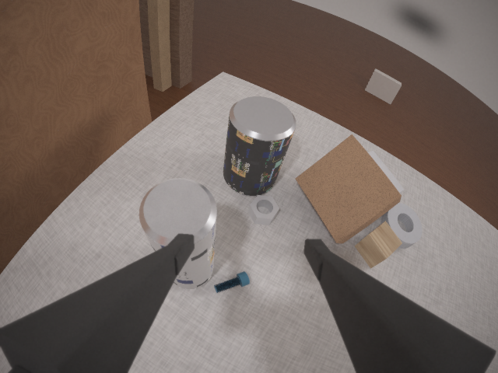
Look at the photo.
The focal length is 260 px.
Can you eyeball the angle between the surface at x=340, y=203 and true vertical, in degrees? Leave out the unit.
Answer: 47
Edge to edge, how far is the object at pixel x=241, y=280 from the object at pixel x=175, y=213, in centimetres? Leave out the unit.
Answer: 0.8
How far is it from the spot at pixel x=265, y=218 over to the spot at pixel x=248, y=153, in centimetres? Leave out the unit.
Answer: 8.3
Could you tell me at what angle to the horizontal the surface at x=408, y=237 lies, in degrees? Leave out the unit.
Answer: 0
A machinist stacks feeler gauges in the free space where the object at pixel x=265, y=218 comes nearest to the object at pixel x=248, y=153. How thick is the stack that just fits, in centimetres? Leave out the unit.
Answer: 0.7
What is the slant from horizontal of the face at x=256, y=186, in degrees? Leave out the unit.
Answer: 90
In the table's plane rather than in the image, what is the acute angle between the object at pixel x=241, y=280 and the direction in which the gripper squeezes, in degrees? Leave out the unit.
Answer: 26
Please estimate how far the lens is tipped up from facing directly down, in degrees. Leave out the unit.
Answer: 36
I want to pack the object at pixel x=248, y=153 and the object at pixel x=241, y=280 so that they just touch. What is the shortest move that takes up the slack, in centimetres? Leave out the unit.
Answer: 10.2
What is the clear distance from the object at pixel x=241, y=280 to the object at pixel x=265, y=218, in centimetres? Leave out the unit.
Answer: 6.6
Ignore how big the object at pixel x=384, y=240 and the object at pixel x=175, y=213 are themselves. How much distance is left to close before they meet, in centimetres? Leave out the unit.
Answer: 18.4
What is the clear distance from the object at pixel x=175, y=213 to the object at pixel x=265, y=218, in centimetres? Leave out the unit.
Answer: 6.9
